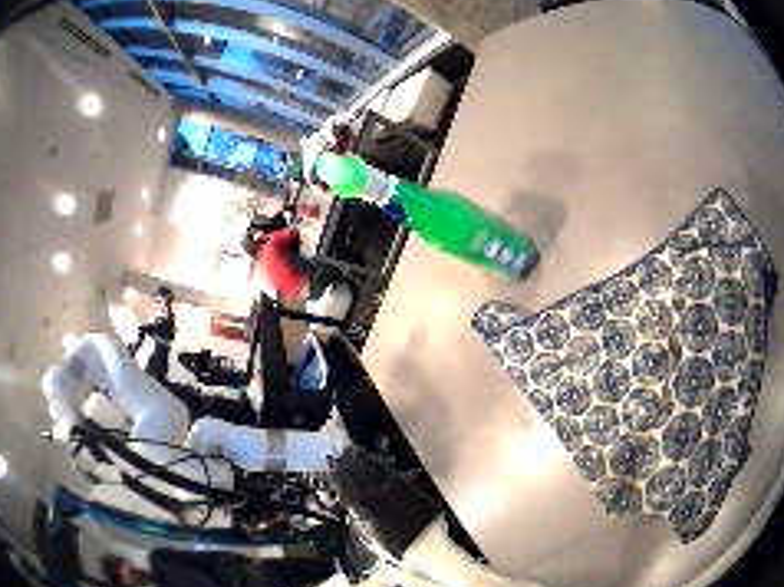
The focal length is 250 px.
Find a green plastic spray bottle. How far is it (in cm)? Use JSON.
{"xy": [446, 219], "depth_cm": 23.5}
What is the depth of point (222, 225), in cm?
549.7
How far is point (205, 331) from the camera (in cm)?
551.8
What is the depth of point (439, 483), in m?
0.33
